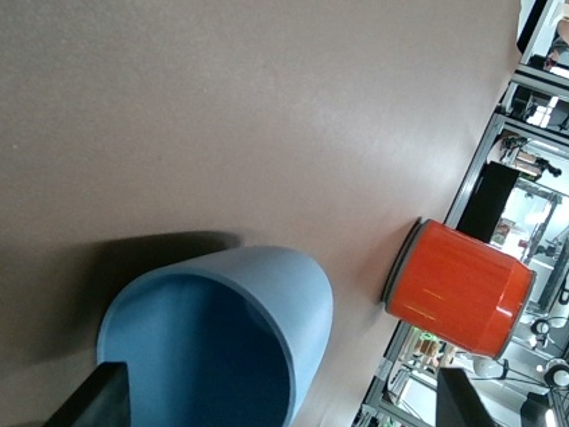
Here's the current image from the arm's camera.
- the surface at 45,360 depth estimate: 7.1 in
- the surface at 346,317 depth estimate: 26.0 in
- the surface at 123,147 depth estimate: 6.7 in
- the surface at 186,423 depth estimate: 8.4 in
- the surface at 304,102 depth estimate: 10.9 in
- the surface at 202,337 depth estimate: 9.7 in
